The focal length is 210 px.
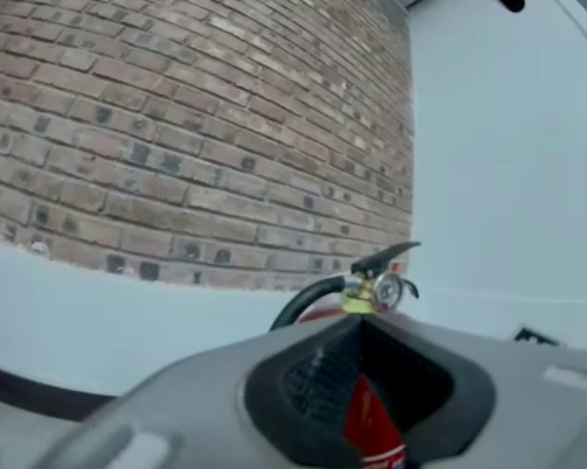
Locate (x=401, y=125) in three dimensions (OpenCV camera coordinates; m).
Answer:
(0.527, -0.562, 0.854)

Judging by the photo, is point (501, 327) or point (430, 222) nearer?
point (501, 327)

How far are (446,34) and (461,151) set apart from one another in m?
0.92

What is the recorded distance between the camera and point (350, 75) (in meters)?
0.69

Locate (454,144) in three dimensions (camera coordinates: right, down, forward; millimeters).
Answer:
(734, -421, 704)

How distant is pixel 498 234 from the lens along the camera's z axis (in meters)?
0.52

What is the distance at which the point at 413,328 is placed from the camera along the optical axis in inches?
3.19

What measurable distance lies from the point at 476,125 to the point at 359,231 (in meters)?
0.75

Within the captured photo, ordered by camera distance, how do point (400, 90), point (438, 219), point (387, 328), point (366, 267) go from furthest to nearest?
point (400, 90), point (438, 219), point (366, 267), point (387, 328)

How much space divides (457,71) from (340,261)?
119.3cm

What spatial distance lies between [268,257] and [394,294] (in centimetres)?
43.4

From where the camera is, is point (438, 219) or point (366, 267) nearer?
point (366, 267)

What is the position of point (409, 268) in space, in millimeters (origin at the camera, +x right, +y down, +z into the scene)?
(535, 174, 861)

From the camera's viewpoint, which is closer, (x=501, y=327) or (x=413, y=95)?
(x=501, y=327)

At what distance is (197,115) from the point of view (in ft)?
1.54

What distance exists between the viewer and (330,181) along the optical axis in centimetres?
65.6

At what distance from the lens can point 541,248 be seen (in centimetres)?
37.3

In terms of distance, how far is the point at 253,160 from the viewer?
0.54 meters

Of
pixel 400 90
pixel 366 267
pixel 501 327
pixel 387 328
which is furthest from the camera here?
pixel 400 90

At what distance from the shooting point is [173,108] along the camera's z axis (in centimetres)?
43.9

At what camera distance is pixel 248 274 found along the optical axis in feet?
1.78

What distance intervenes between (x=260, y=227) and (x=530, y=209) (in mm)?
907

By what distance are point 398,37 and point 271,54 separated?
109.8 centimetres
